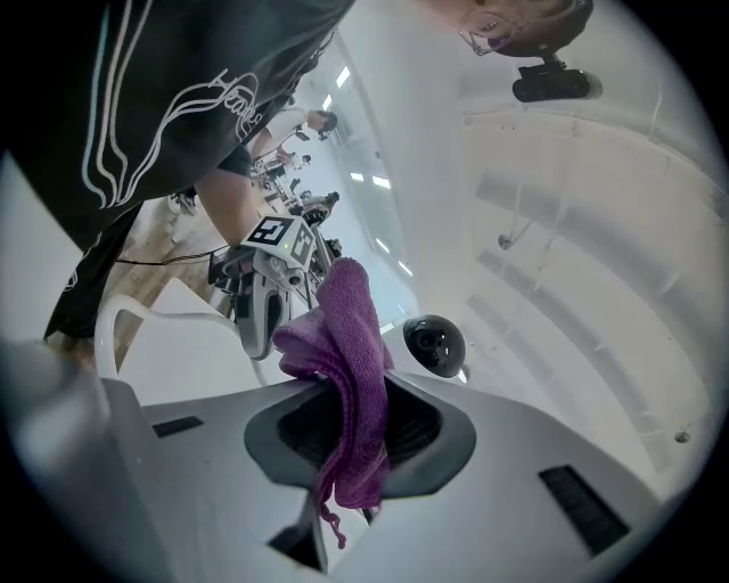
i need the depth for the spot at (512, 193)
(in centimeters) That's 195 centimetres.
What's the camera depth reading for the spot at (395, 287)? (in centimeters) Estimated at 729 centimetres.
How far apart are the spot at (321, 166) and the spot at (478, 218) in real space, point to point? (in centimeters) That's roughly 588 centimetres.
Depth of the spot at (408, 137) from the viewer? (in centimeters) Looks like 179 centimetres.
